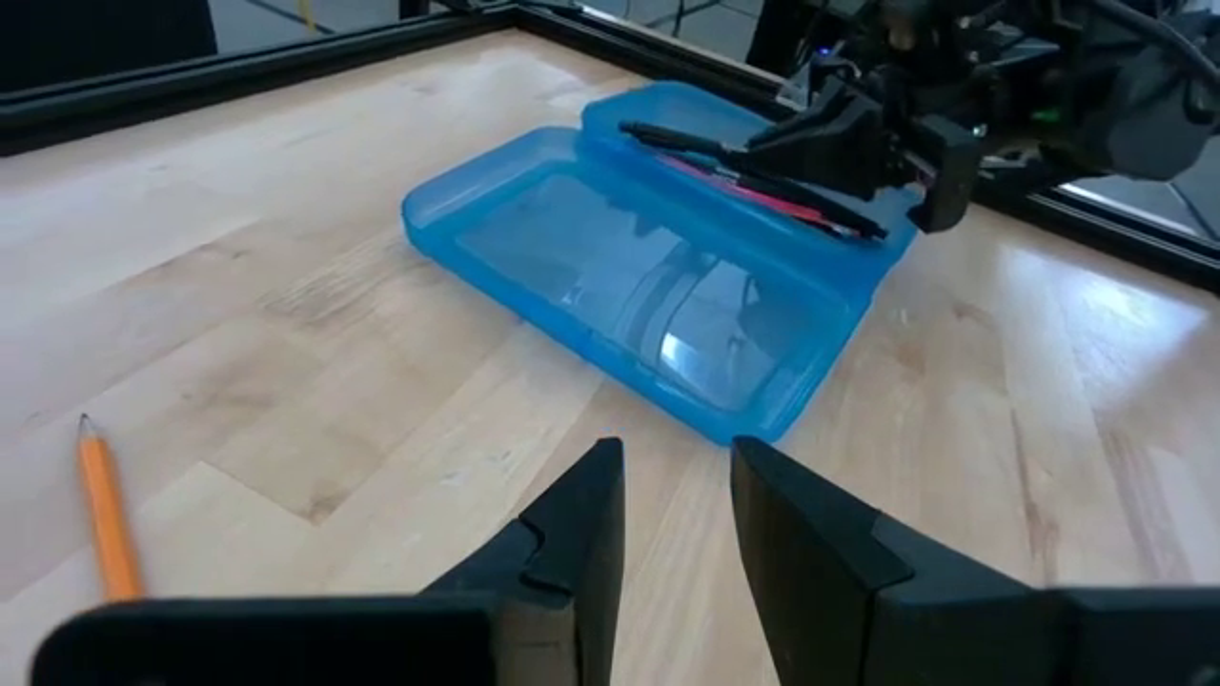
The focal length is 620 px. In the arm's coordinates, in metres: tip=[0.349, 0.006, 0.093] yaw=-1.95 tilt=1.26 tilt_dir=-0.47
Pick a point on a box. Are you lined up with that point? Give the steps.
Box: at (649, 303)
Going straight down, the gripper lands: below the picture
Error right in the picture ≈ 0.033 m
Error up in the picture ≈ 0.188 m
Picture right, in the arm's axes = (cos(yaw), sin(yaw)) = (cos(-1.95), sin(-1.95)) = (-0.370, -0.929)
Picture up, in the arm's axes = (-sin(yaw), cos(yaw)) = (0.929, -0.370)
Move = error right * picture right + error up * picture up = 0.033 * (-0.370, -0.929) + 0.188 * (0.929, -0.370) = (0.162, -0.100) m
New position = tip + move = (0.349, 0.006) + (0.162, -0.100) = (0.511, -0.094) m
Length of the move = sqrt(0.162^2 + (-0.100)^2) = 0.190 m
Lined up (within 0.02 m)? 0.190 >= 0.02, so no
